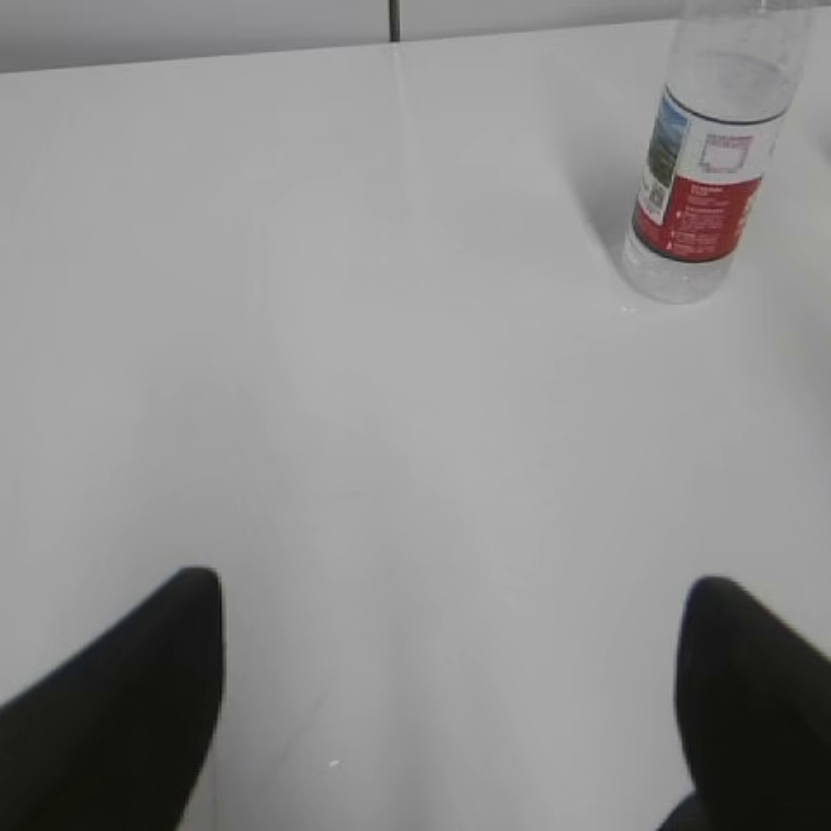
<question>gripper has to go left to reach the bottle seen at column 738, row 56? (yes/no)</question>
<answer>No.</answer>
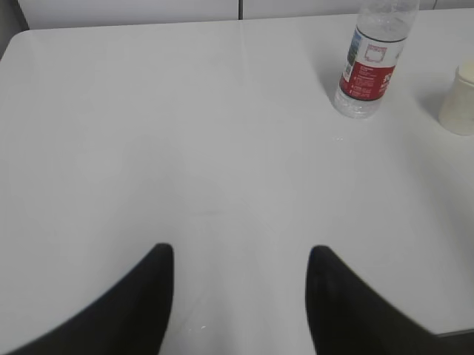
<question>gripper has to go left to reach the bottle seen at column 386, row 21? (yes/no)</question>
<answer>No.</answer>
